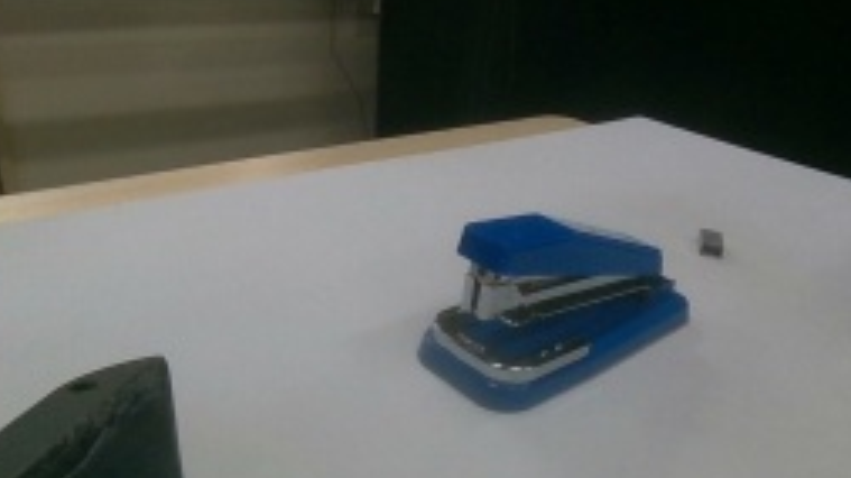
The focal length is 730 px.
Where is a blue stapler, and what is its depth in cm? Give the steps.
Pixel: (570, 294)
Opposite edges: (422, 355), (637, 243)
Apparent size = sqrt((637 - 422)^2 + (355 - 243)^2) = 242 px
True size ≈ 10.5 cm
Distance from the camera = focal length * true size / apparent size = 730 * 10.5 / 242 = 31.7 cm
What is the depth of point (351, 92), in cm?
181.7
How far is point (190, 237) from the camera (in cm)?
38.7
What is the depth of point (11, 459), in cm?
6.4
